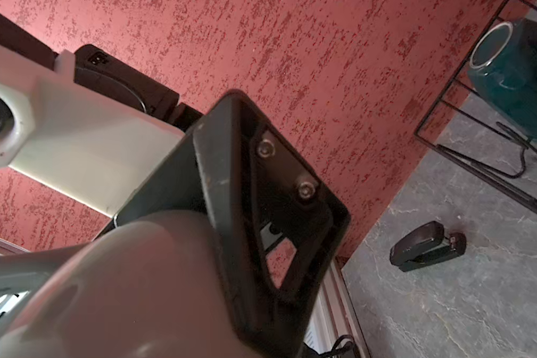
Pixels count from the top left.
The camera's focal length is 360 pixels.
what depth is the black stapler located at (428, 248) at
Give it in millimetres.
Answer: 462 mm
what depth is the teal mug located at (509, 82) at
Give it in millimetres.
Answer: 332 mm
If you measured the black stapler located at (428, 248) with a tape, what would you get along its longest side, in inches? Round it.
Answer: 4 in
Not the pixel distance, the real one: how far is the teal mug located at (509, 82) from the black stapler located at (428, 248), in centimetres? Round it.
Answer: 21 cm
